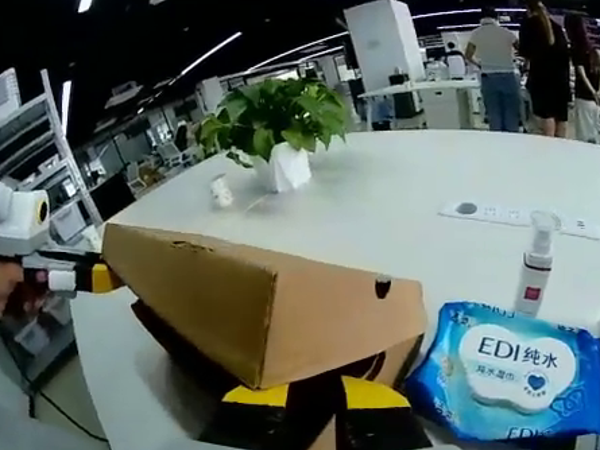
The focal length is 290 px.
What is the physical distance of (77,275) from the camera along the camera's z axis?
0.711 ft

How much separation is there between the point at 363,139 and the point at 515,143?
1.833 ft

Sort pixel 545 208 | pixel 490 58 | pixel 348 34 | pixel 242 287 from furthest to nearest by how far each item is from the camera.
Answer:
1. pixel 348 34
2. pixel 490 58
3. pixel 545 208
4. pixel 242 287

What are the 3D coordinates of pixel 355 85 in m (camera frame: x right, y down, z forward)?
(1.081, -2.848, 5.209)

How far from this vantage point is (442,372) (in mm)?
175

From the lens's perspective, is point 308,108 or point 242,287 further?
point 308,108

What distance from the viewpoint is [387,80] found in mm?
4714

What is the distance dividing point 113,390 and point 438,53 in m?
6.723

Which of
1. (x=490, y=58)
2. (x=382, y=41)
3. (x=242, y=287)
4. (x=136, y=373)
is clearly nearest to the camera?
(x=242, y=287)

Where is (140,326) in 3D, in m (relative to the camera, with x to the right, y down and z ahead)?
(-0.270, 0.166, 0.403)

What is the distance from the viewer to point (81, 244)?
3.652 feet

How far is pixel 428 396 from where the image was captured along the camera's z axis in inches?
6.43

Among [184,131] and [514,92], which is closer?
[514,92]

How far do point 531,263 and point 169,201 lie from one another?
120.2 cm

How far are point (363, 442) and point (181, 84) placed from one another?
7.466 metres

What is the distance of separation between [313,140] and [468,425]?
635 millimetres

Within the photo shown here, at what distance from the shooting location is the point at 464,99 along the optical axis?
8.608 ft

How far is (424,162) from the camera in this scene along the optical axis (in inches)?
26.14

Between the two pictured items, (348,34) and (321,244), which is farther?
(348,34)

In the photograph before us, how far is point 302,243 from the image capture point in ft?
1.588

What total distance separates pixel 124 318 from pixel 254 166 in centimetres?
48.3

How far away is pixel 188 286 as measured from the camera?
0.110 metres

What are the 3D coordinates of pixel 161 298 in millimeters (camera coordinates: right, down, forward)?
(-68, 35, 124)
